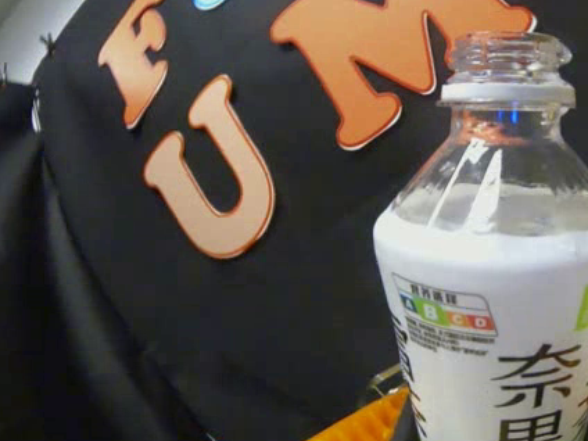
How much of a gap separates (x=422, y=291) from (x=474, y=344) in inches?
0.63

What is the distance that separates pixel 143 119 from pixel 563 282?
3.138 ft

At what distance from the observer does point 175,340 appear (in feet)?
3.039

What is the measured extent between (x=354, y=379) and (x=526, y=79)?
74.0 centimetres

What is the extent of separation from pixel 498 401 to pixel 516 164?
5.9 centimetres

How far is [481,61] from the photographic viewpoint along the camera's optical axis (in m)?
0.084

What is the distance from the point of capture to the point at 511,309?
0.243ft

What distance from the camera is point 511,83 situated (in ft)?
0.259

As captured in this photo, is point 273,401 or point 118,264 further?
point 118,264

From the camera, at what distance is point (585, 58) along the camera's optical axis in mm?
489

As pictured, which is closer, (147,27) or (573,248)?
(573,248)

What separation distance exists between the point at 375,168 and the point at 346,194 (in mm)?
65

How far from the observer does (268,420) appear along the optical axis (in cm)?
84.4

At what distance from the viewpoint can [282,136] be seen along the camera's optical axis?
0.733 meters

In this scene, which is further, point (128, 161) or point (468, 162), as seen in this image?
point (128, 161)

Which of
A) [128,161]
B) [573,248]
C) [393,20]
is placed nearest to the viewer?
[573,248]

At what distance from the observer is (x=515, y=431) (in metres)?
0.086

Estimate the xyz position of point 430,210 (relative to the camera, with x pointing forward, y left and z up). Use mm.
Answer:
(85, -26, 2)

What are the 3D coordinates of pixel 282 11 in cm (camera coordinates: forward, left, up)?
(71.8, 5.4, 39.9)

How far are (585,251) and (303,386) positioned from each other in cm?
79.6

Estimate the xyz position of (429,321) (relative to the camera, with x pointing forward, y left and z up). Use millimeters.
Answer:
(87, -26, -23)

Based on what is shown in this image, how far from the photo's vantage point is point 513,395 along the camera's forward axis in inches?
3.24

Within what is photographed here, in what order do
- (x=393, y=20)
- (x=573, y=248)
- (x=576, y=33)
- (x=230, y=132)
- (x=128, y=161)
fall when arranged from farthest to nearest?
(x=128, y=161)
(x=230, y=132)
(x=393, y=20)
(x=576, y=33)
(x=573, y=248)
